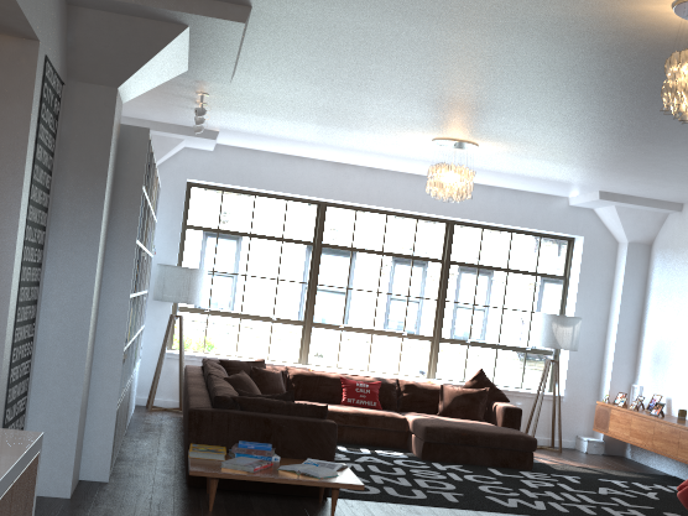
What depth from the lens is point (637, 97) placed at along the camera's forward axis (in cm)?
720

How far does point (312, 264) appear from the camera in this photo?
12.9m

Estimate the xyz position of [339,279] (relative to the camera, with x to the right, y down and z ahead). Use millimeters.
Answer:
(-48, 252, 13005)

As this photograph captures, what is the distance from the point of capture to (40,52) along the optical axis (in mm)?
5667

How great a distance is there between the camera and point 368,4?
5.93 m

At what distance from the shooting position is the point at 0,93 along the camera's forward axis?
220 inches

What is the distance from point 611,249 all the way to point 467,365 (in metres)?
2.25

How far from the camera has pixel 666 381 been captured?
1197 centimetres

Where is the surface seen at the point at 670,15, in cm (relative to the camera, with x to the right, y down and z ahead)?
(159, -118, 534)

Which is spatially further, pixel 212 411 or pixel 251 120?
pixel 251 120

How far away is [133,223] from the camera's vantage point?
7560 millimetres

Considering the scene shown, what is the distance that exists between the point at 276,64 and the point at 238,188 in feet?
16.6

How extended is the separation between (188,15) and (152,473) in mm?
3418

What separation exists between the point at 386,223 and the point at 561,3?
306 inches

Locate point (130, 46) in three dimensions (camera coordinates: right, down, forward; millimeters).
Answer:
(-1255, -1243, 6717)

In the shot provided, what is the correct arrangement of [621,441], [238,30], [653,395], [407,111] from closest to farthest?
[238,30], [407,111], [653,395], [621,441]

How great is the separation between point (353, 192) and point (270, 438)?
17.8 feet

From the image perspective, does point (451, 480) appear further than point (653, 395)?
No

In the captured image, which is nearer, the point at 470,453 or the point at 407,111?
the point at 407,111

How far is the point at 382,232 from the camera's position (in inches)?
517

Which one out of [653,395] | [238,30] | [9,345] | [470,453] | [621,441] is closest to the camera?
[9,345]

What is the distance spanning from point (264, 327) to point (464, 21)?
24.2ft

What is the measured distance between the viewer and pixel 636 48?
6.03 meters
